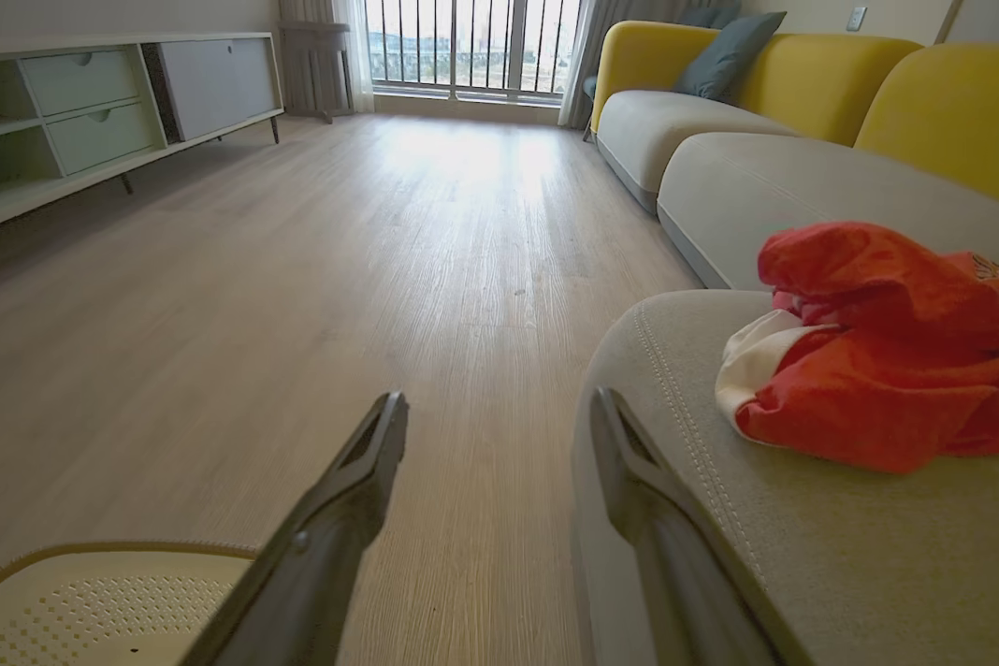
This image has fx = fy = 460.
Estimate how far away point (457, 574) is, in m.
0.568
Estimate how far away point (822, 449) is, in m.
0.256
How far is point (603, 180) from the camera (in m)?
2.148
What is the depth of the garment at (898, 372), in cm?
26.6
